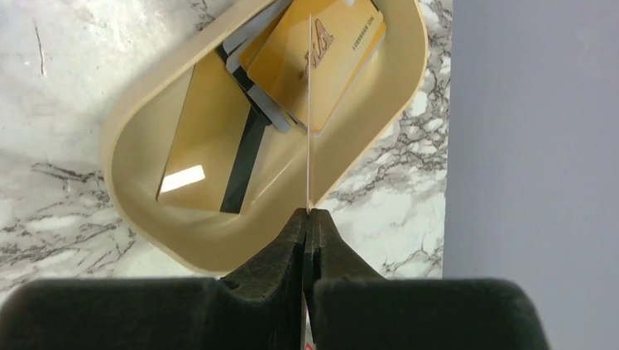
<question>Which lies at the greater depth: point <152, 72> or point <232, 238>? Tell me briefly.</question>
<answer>My answer is point <232, 238>.</answer>
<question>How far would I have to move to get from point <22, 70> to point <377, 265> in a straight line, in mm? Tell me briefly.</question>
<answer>Just about 275 millimeters.</answer>
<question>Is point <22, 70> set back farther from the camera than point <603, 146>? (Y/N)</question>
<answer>N</answer>
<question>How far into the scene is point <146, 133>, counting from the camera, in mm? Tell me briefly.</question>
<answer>Approximately 178 millimeters.</answer>
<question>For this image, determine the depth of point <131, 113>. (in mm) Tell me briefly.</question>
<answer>It's 138 millimeters away.</answer>
